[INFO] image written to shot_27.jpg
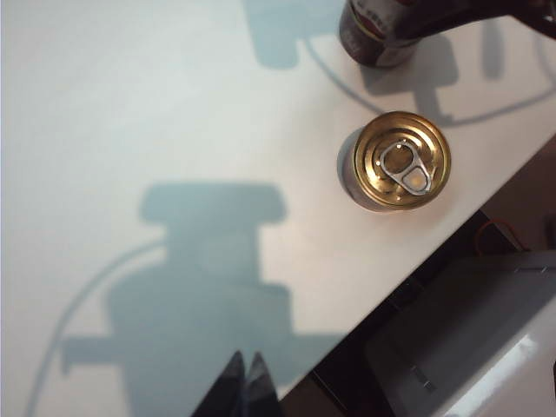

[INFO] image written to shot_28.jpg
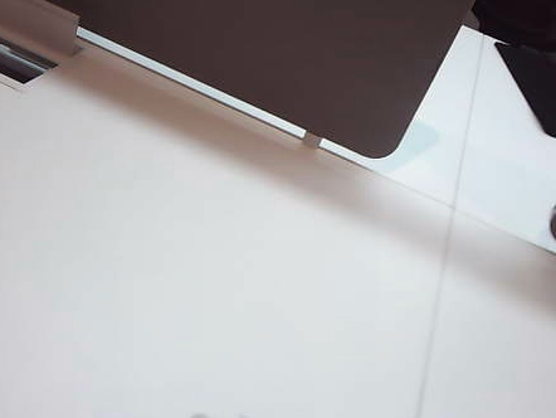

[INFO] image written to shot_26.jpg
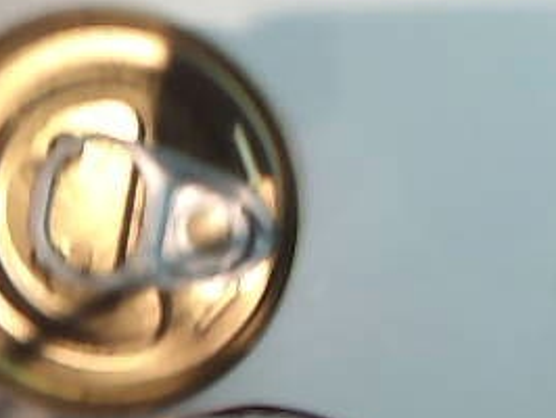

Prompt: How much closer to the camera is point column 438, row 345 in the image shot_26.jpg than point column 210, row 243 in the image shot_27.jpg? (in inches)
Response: 3.1 in

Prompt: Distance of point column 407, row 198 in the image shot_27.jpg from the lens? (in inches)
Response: 8.5 in

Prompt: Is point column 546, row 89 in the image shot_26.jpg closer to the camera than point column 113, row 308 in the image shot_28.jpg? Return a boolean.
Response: true

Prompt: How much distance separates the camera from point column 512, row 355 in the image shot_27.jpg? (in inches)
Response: 9.9 in

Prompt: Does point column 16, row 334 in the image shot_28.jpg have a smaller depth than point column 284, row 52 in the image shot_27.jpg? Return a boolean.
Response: false

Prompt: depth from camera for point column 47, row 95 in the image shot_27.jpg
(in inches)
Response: 9.7 in

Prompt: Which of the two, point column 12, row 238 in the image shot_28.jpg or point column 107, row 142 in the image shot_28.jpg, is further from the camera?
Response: point column 107, row 142 in the image shot_28.jpg

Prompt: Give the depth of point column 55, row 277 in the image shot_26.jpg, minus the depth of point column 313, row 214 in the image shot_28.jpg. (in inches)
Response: -20.0 in

